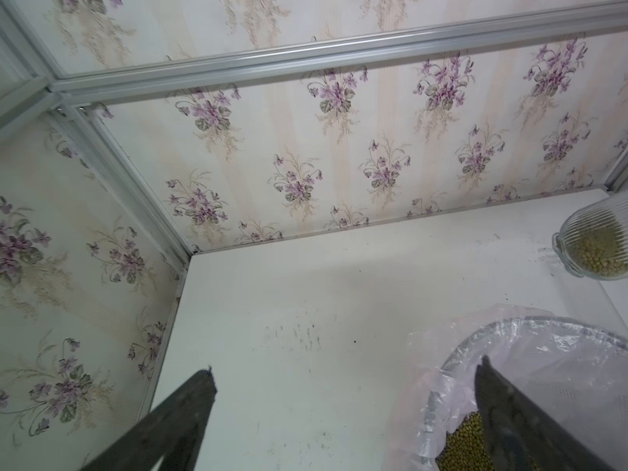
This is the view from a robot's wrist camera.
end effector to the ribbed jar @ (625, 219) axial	0.181 m
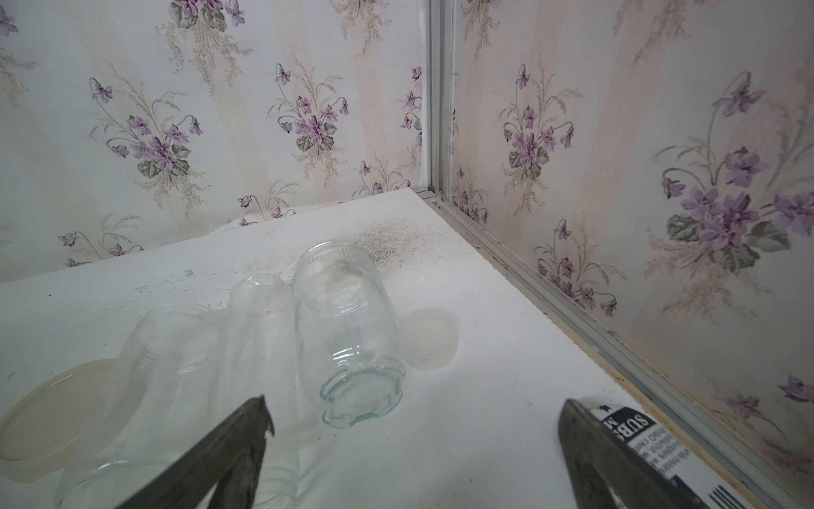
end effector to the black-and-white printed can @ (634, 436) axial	0.043 m
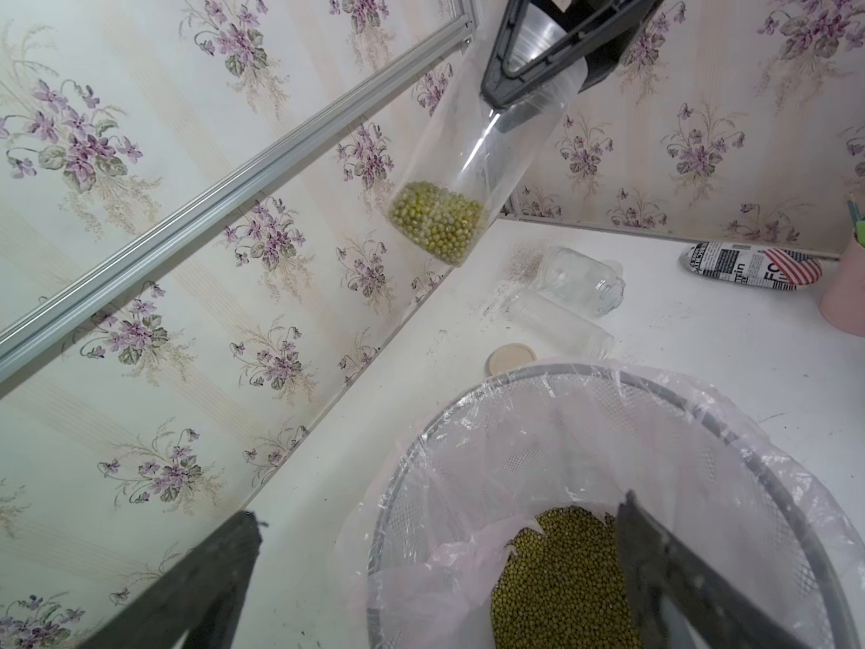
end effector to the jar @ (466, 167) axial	0.163 m
